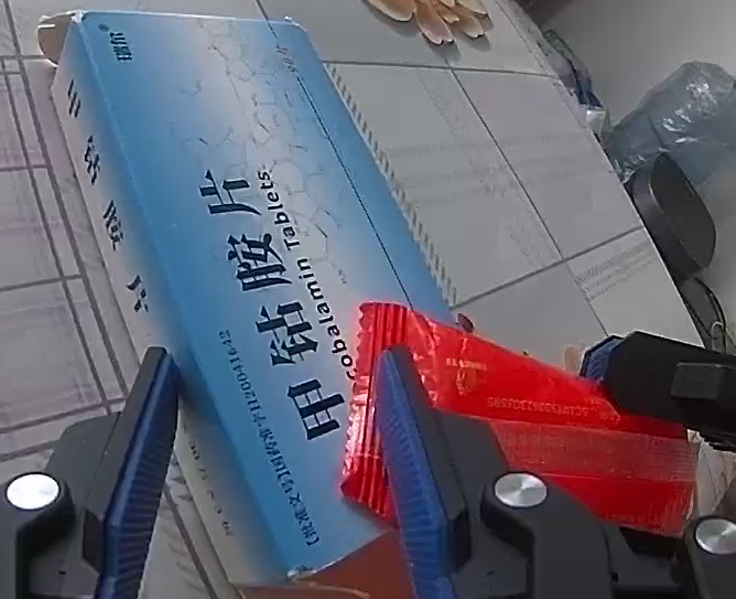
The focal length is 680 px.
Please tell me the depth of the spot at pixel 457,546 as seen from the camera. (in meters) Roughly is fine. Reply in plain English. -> Approximately 0.08 meters.
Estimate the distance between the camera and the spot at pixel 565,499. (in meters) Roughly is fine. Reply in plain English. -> That's 0.08 meters.
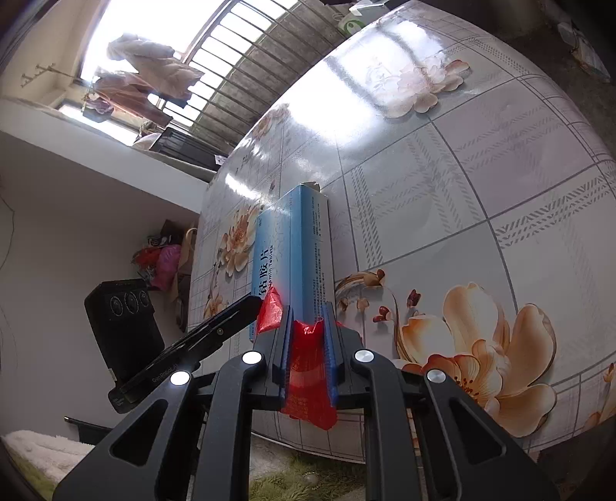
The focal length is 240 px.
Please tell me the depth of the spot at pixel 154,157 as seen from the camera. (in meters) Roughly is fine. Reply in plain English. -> Approximately 1.21 meters.
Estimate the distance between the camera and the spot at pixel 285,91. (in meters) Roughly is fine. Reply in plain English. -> That's 1.95 meters.
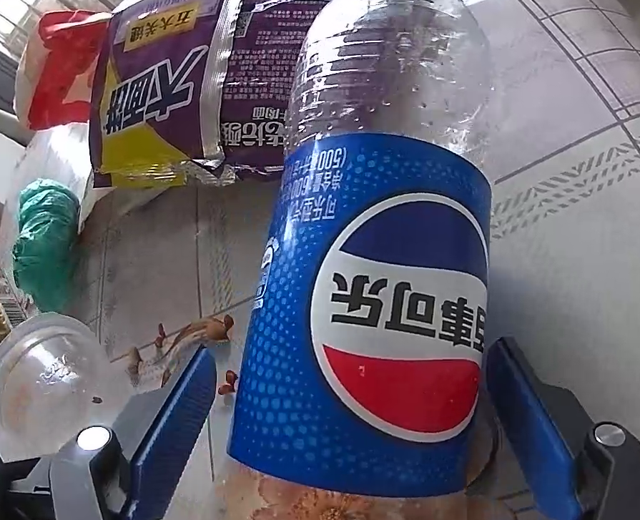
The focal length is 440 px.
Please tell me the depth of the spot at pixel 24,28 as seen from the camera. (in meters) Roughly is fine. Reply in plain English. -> Approximately 1.85 meters.
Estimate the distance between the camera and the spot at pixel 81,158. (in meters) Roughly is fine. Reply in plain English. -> That's 0.38 meters.
